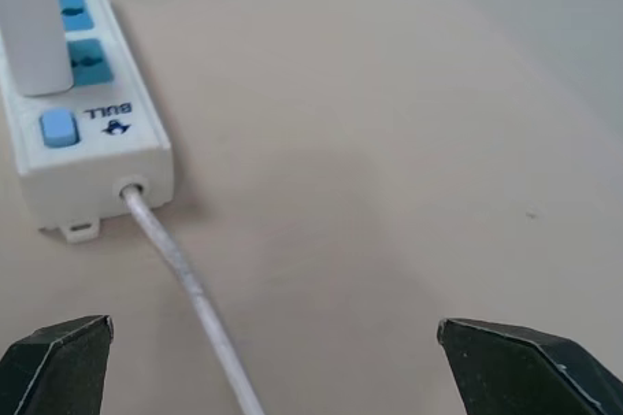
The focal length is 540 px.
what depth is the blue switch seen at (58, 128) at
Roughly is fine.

Roughly 20cm from the viewpoint.

